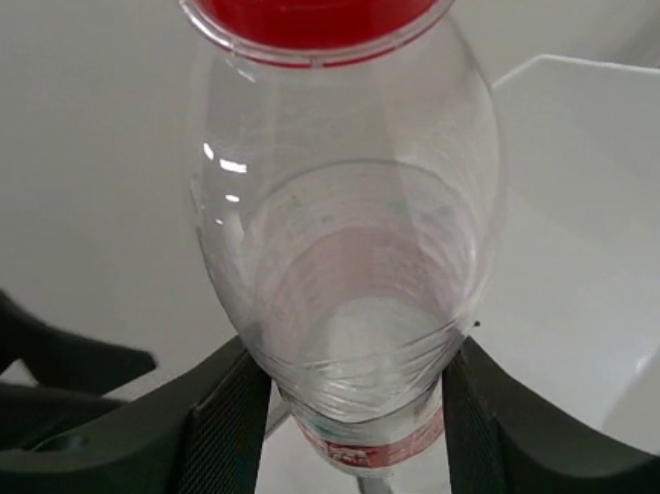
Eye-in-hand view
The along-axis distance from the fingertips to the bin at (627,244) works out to 5.8 in.
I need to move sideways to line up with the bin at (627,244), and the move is 5.8 in to the right.
